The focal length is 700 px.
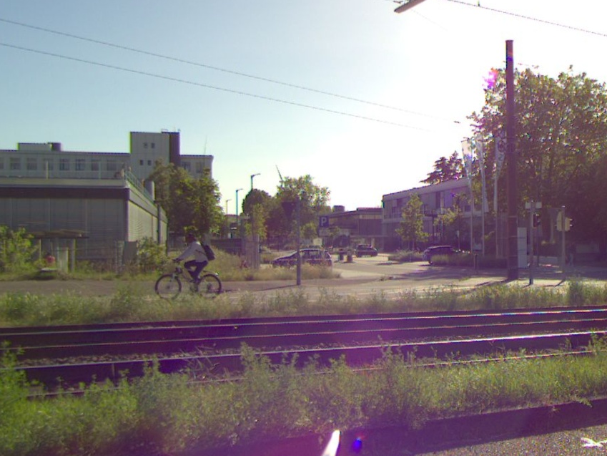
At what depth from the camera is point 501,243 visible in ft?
107

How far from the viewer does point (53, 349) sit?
9.38 meters

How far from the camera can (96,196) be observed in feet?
151

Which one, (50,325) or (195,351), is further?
(50,325)

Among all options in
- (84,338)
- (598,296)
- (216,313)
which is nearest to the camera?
(84,338)

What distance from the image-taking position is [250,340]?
10.3m

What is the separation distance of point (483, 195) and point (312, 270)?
86.3 feet

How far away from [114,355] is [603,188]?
4287 centimetres

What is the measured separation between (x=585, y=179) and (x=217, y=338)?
43.4 metres

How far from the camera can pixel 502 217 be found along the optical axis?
3254cm

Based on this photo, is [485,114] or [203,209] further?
[485,114]

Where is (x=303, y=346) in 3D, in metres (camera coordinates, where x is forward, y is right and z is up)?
(8.91, 0.03, -1.42)

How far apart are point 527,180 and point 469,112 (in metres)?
11.3

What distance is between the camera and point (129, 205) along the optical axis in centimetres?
4863

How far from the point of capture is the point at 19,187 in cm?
4523

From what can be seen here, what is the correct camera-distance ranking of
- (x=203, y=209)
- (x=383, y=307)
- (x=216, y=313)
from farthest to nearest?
(x=203, y=209), (x=383, y=307), (x=216, y=313)

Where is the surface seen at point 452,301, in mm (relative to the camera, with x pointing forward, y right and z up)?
(14354, 3111, -1466)

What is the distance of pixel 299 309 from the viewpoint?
13088mm

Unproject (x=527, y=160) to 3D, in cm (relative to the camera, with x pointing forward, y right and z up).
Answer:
(6217, 2051, 596)

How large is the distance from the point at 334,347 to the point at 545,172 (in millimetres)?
55675

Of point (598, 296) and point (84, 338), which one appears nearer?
point (84, 338)

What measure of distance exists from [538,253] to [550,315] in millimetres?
44368

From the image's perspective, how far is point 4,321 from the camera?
11398mm
